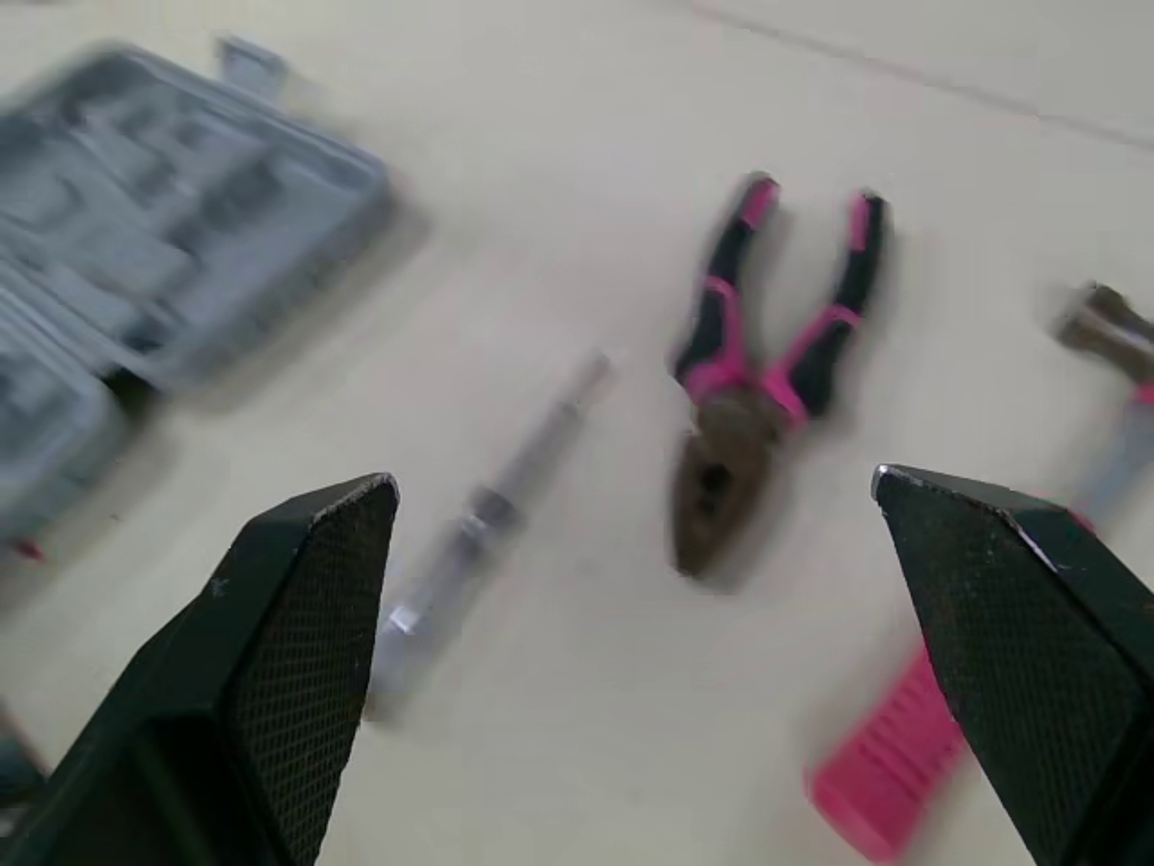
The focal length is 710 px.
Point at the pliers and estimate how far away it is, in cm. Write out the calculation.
Pixel: (747, 410)
Endpoints: (684, 348), (829, 403)
Span in pixels = √((829 − 684)² + (403 − 348)²) = 155 px
Actual span ≈ 4.6 cm
Distance from the camera = focal length × actual span / span in pixels = 710 × 4.6 / 155 = 21.1 cm
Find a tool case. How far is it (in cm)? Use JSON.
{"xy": [174, 211], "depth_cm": 28.2}
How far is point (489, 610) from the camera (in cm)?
19.5
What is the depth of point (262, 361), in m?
0.247
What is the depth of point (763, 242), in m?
0.247
